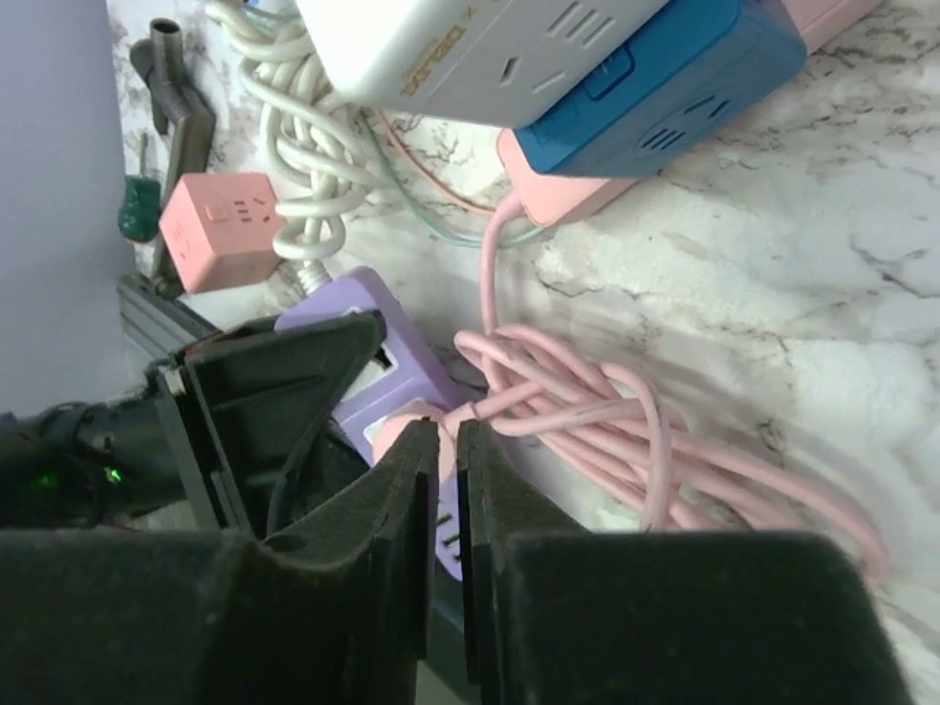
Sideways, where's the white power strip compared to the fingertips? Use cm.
0.9 centimetres right.

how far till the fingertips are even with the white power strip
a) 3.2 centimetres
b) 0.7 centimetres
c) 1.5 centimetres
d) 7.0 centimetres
a

